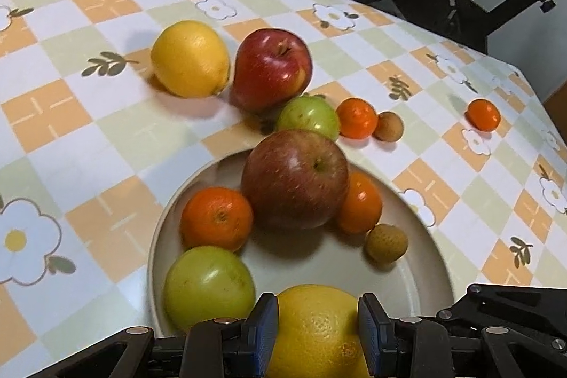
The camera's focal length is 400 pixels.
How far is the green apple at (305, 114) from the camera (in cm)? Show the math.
Actual span: about 4.2 cm
Endpoints: (281, 110), (338, 120)
Span in pixels = sqrt((338 - 281)^2 + (120 - 110)^2) = 58 px
Distance from the camera = focal length * actual span / span in pixels = 400 * 4.2 / 58 = 29.0 cm
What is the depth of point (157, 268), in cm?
19.1
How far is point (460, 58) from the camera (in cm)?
55.7
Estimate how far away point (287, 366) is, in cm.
15.4
